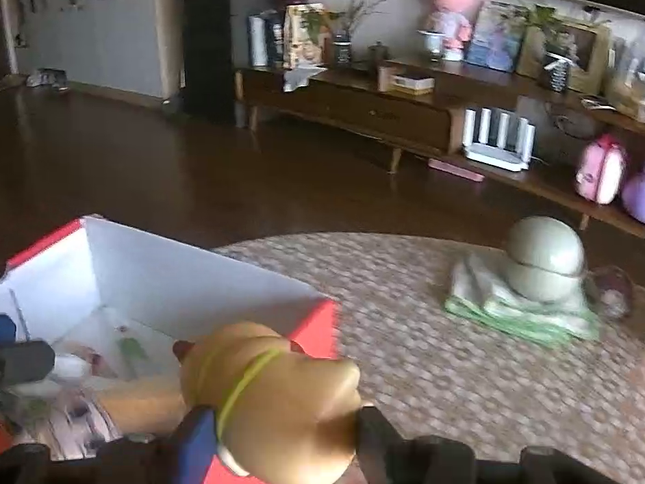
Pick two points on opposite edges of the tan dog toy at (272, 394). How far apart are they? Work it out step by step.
Real size ~ 4.0 cm
Edges: (240, 474), (292, 346)
Size in the image = sqrt((292 - 240)**2 + (474 - 346)**2) = 138 px
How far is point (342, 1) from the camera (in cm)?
207.0
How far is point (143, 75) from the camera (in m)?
2.87
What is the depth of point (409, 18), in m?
1.87
